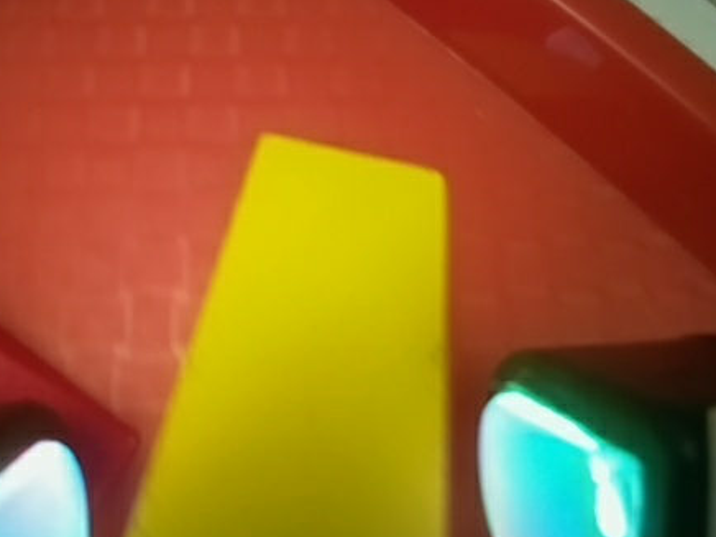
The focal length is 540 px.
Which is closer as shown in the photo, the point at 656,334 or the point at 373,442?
the point at 373,442

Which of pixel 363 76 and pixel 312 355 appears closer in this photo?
pixel 312 355

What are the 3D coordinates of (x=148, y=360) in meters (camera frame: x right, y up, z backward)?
(-0.030, -0.014, -0.077)

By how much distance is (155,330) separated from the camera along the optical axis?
0.257ft

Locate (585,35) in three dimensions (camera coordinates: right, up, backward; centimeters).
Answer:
(3.5, 3.5, -8.2)

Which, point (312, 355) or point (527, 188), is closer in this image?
point (312, 355)

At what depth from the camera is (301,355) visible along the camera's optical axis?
66 millimetres

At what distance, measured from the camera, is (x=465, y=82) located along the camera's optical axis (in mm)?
96

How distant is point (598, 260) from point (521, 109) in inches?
1.14

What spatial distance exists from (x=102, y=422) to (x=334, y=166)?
1.99 inches

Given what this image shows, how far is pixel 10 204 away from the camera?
0.260ft

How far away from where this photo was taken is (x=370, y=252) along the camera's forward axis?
0.08m

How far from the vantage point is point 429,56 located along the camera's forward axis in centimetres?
9.6

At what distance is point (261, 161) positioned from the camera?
0.08m

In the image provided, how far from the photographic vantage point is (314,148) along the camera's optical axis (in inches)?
3.38

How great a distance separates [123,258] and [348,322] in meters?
0.04

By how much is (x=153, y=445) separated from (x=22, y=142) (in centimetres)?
5.4

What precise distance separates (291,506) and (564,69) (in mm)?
76

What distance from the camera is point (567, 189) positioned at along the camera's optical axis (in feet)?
0.31

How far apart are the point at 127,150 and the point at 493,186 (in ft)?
0.20

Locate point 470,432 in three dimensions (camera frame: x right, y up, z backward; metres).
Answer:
(0.016, -0.024, -0.082)
